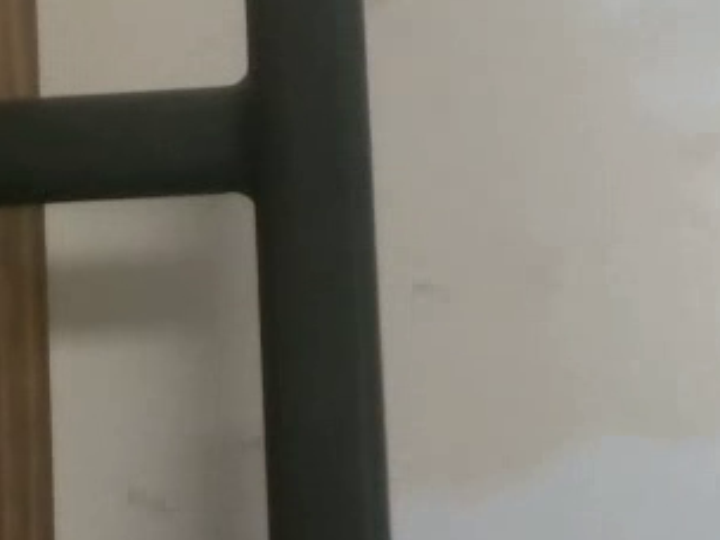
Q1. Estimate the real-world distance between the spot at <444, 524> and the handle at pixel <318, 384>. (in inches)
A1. Roughly 3.6 in

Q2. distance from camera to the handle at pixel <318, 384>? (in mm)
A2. Roughly 153 mm

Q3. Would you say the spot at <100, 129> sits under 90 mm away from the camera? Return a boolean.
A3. False

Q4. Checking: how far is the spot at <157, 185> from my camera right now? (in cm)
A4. Roughly 16.8 cm

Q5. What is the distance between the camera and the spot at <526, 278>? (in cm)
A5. Roughly 24.1 cm

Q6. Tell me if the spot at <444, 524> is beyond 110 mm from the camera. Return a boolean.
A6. True

